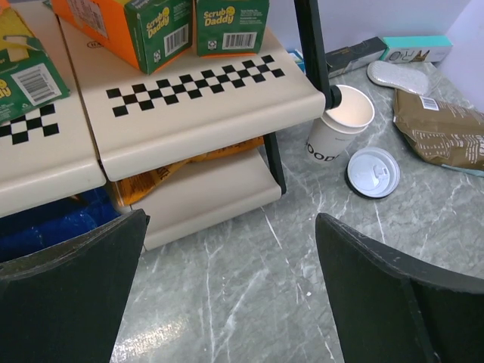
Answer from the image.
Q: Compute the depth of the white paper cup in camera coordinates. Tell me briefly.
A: The depth at the white paper cup is 46.4cm.
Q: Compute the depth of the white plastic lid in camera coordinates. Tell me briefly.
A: The depth at the white plastic lid is 53.5cm.
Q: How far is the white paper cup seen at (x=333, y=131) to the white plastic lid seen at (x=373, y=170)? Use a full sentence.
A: The real-world distance between the white paper cup seen at (x=333, y=131) and the white plastic lid seen at (x=373, y=170) is approximately 13.3cm.
